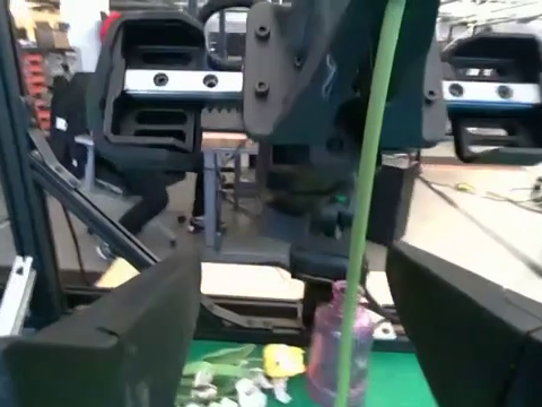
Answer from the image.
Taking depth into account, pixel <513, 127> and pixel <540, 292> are 23 inches apart.
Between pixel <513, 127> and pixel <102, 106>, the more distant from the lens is pixel <513, 127>.
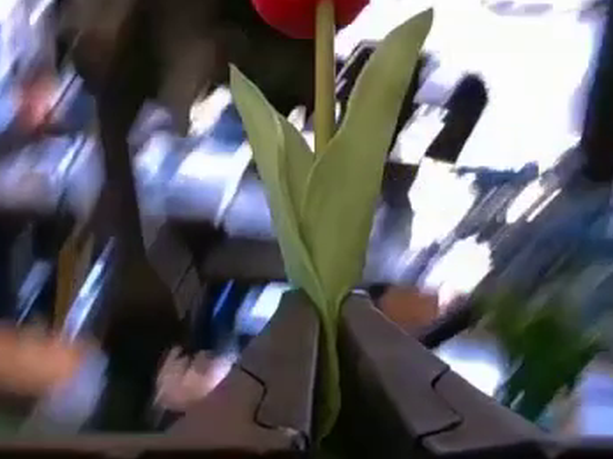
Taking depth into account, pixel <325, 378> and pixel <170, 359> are 18 inches apart.
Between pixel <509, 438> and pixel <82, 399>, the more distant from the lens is pixel <82, 399>.
